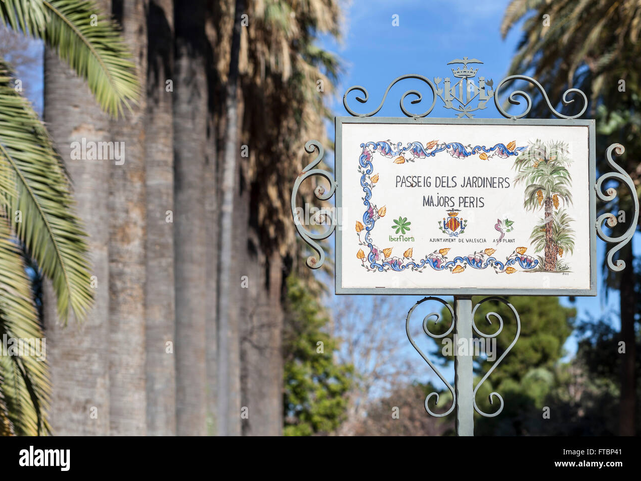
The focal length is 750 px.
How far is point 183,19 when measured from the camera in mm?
12837

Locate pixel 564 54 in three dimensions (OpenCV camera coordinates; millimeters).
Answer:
(5361, -4076, 16467)

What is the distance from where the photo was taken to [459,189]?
411 centimetres

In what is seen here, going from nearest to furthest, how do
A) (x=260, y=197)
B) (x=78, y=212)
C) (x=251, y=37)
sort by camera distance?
1. (x=78, y=212)
2. (x=251, y=37)
3. (x=260, y=197)

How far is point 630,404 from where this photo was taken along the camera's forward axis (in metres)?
20.1

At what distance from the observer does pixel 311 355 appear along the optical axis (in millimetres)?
24391

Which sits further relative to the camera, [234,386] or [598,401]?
[598,401]

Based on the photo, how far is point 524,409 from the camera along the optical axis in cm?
3312

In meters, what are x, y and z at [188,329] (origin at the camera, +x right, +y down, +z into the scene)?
(-2.10, 1.42, 11.99)

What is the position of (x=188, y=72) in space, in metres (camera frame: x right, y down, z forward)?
(-2.20, -2.80, 12.52)

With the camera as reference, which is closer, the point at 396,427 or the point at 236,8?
the point at 236,8

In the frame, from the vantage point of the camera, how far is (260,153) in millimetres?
17922

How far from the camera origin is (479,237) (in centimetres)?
409

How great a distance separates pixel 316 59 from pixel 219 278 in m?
7.75

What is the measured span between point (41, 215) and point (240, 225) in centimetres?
1124

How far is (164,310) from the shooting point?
10.6m

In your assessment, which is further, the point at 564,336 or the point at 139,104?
the point at 564,336

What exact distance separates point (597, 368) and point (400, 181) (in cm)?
2542

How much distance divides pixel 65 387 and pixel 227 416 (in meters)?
7.81

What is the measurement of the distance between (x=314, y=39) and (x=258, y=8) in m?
5.94

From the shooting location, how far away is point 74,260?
6.15m

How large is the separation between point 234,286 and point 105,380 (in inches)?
333

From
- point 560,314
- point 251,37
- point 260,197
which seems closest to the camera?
point 251,37
